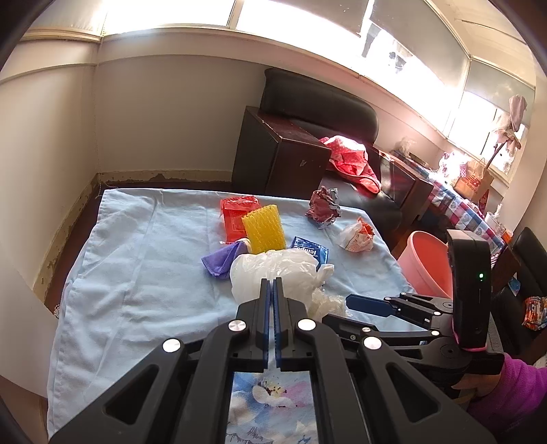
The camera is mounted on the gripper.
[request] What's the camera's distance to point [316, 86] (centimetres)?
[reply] About 96.4 cm.
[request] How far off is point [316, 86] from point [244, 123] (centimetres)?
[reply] About 47.1 cm.
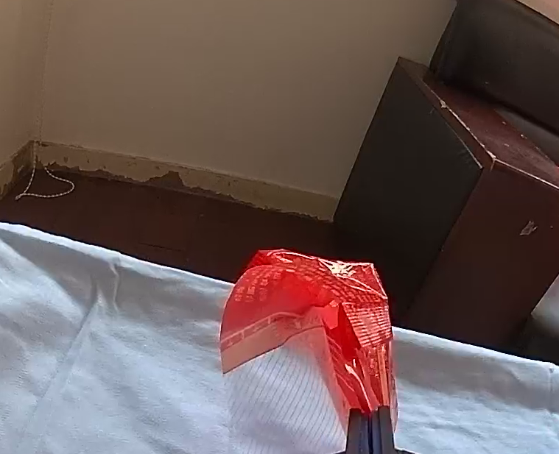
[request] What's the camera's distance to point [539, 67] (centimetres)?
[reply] About 89.3 cm.
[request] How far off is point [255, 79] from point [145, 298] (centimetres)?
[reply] About 99.1 cm.
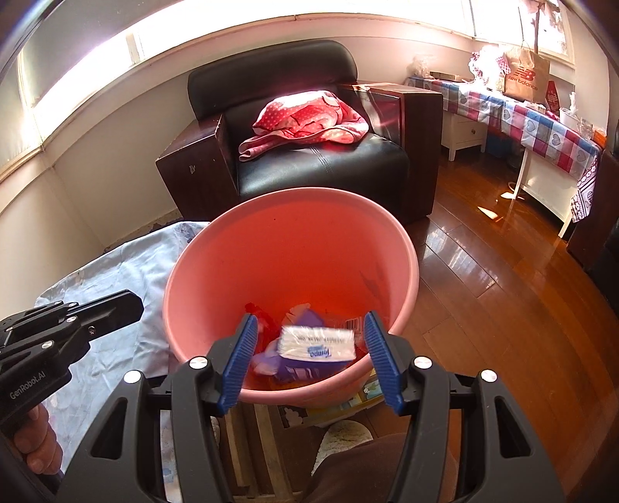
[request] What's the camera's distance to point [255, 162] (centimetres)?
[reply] About 75.0 cm.
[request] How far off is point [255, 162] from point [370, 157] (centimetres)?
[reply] About 38.1 cm.
